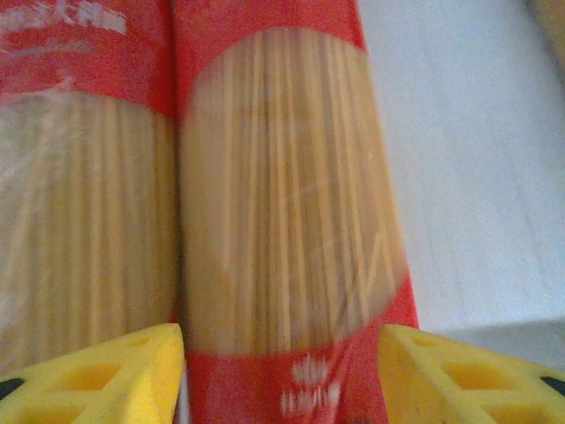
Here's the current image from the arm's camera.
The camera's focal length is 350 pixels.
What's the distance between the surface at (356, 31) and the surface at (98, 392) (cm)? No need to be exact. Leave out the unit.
15
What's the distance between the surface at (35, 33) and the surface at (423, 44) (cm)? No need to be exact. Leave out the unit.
17
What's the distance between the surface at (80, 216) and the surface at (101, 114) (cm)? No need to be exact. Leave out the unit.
4
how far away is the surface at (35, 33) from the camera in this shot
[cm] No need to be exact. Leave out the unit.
13
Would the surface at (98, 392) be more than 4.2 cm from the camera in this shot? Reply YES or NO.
YES
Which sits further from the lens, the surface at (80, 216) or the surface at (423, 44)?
surface at (423, 44)
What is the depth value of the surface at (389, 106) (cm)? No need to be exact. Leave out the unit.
16
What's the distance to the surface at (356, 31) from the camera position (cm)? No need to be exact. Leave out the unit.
14
